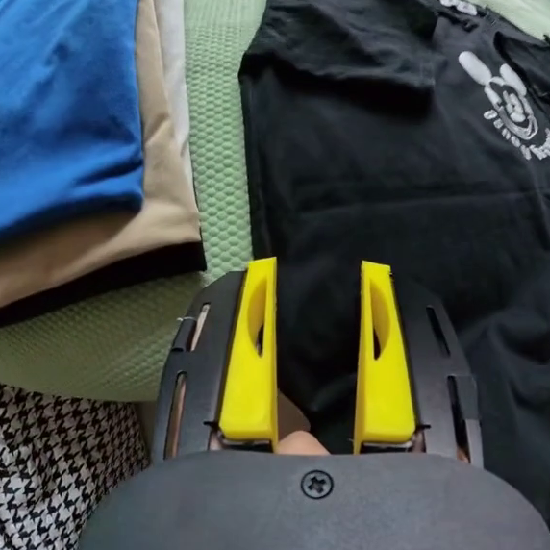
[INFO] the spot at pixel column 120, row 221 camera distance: 0.15 metres.
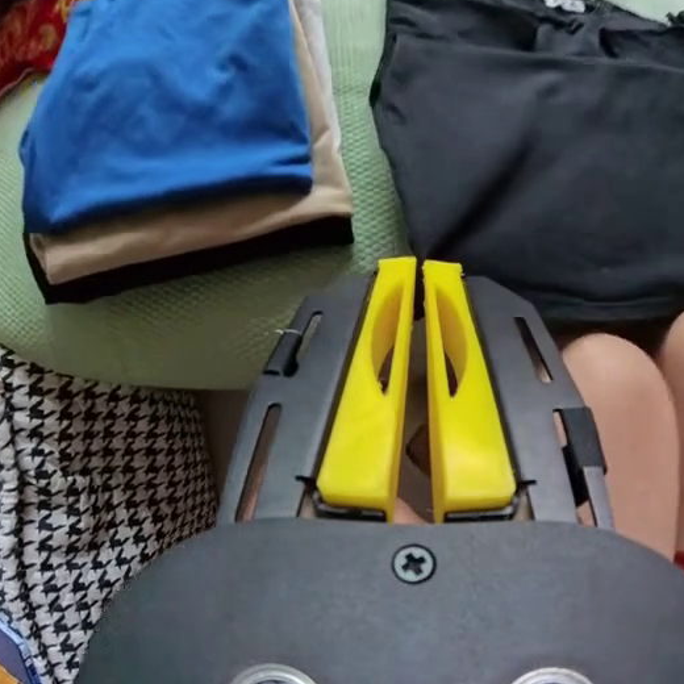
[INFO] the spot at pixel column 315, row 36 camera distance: 0.27 metres.
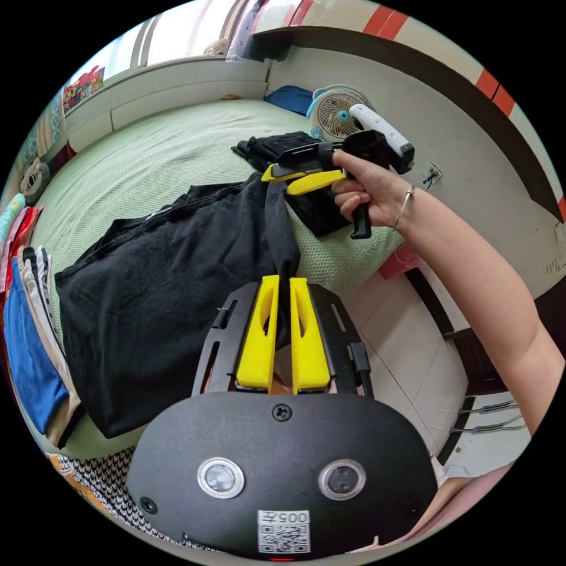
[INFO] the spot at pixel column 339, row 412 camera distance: 0.05 metres.
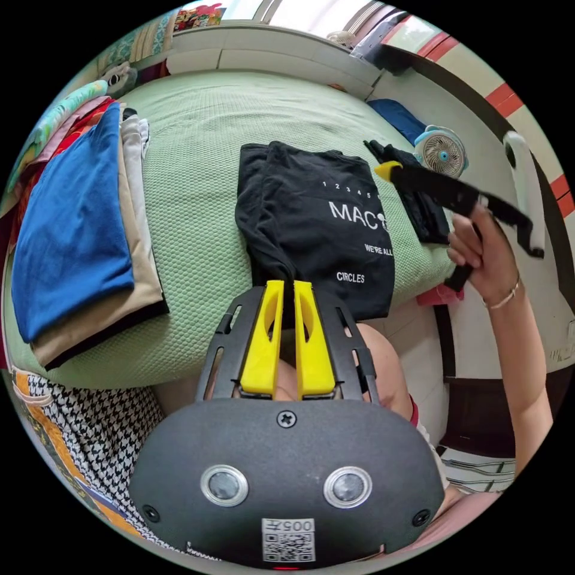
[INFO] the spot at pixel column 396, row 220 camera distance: 0.36 metres.
